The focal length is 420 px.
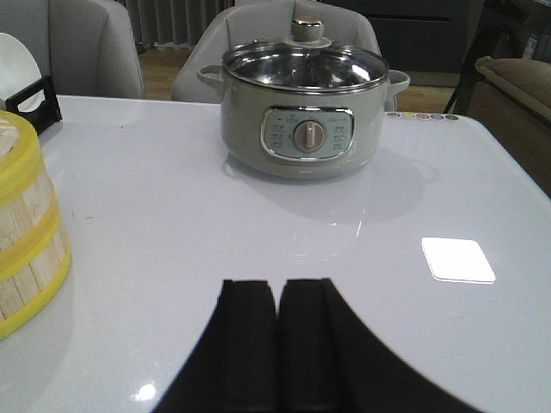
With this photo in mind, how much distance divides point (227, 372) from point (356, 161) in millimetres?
526

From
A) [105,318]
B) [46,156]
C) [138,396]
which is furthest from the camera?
[46,156]

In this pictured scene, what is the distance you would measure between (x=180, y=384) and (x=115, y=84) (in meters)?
0.935

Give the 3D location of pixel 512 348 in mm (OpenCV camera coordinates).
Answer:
(212, 134, 379)

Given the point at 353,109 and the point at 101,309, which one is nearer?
the point at 101,309

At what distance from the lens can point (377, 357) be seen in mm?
81

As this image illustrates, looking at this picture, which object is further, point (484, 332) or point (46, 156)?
point (46, 156)

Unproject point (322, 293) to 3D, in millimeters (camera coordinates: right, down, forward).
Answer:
(13, 25, 108)

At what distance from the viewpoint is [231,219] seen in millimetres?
523

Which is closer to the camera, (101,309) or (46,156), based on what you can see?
(101,309)

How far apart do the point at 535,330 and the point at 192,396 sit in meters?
0.424

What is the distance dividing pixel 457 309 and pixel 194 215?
311 mm

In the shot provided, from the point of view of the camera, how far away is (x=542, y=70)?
4.303ft

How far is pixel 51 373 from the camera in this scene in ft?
1.124

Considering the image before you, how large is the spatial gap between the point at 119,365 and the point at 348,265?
9.48 inches

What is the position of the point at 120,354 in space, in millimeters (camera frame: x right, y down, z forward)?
(-128, 133, 359)

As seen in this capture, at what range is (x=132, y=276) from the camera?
437 mm

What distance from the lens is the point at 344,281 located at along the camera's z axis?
0.433 m

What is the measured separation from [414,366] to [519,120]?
1.204 metres

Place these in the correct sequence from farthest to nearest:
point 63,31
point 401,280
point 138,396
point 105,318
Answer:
point 63,31 > point 401,280 > point 105,318 > point 138,396

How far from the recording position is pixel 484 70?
150.6 cm

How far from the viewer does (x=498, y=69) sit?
144.3cm

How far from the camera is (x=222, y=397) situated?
72mm
